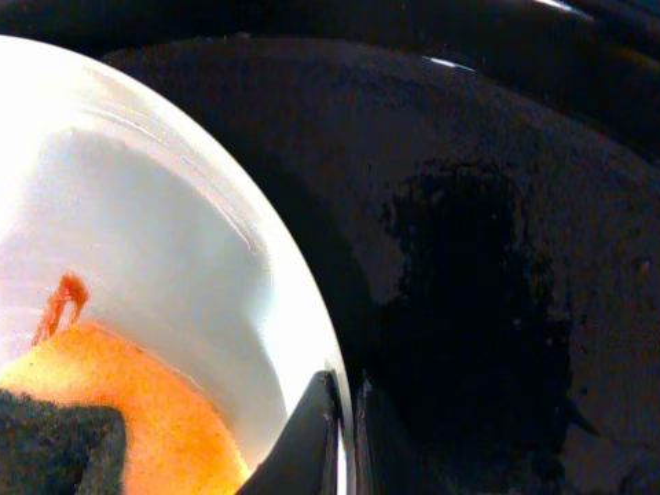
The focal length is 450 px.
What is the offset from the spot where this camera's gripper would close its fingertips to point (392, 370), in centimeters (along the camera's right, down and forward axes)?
(1.2, -0.7, 0.3)

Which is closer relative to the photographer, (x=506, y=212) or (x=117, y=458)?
(x=506, y=212)

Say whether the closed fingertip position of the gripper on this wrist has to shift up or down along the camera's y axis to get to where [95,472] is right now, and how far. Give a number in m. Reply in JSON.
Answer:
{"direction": "down", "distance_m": 0.024}

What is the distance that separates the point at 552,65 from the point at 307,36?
0.161ft

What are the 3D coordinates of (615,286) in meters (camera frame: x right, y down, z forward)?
(0.057, 0.008, 0.086)

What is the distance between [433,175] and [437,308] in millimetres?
28

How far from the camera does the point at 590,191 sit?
0.086m

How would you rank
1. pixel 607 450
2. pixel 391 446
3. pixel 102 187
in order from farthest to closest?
pixel 102 187 → pixel 607 450 → pixel 391 446

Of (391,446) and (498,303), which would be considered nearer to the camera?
(391,446)

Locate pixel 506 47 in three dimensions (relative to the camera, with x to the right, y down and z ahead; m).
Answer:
(0.033, -0.037, 0.081)

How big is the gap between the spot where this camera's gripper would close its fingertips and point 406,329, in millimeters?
22

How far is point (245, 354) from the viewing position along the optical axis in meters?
0.106

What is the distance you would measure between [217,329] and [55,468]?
62mm

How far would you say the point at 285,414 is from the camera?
0.339ft

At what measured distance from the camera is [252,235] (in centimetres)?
10.3

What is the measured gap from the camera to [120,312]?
0.377 ft

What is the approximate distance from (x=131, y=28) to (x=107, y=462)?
0.107 m

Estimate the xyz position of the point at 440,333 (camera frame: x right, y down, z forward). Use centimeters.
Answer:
(2.4, 1.8, 9.5)

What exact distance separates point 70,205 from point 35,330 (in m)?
0.037

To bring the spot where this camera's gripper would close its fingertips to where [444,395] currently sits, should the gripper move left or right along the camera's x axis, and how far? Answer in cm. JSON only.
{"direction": "right", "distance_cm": 2.3}

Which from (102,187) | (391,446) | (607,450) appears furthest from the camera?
(102,187)

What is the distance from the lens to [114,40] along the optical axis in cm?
10.4

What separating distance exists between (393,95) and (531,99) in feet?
0.089

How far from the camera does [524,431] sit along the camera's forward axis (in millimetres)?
93

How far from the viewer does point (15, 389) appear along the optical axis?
0.405 ft

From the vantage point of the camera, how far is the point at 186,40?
0.338 feet

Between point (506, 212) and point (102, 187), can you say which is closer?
point (506, 212)
